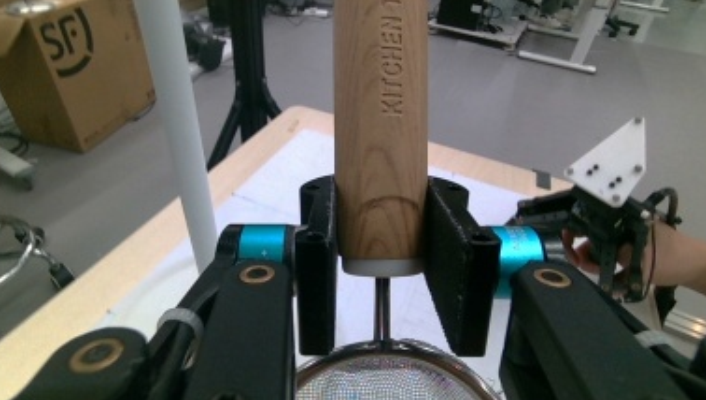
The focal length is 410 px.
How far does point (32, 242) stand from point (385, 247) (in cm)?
132.6

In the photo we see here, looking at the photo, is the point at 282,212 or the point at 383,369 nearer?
the point at 383,369

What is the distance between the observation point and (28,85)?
1439 millimetres

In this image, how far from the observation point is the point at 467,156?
2.220ft

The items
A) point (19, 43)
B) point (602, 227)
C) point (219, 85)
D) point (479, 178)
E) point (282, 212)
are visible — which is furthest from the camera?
point (219, 85)

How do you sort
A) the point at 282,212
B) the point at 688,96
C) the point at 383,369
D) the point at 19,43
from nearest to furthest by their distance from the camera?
the point at 383,369 < the point at 282,212 < the point at 19,43 < the point at 688,96

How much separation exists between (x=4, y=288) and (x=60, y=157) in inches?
26.17

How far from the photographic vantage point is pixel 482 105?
2.162 metres

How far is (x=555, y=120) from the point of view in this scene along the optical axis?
6.918 feet

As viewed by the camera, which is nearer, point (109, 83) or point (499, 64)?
point (109, 83)

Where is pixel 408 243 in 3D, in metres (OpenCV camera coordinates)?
(0.012, 0.010, 0.093)

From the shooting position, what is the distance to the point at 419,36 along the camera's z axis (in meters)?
0.091

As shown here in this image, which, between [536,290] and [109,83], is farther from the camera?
[109,83]

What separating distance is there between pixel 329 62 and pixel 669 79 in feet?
7.395

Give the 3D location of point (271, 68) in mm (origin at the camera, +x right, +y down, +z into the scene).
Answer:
(-479, -775, 2358)

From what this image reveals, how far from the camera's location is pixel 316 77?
91.31 inches

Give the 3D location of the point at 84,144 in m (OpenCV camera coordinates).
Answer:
(-1.086, -0.223, 1.599)

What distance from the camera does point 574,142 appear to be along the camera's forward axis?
6.385 ft

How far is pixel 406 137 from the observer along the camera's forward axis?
0.298 ft

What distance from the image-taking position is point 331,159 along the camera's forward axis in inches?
24.18

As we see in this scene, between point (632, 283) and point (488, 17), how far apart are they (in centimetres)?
308.6

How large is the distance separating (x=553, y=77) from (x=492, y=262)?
9.434 ft

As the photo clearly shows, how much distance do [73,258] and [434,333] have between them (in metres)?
1.245
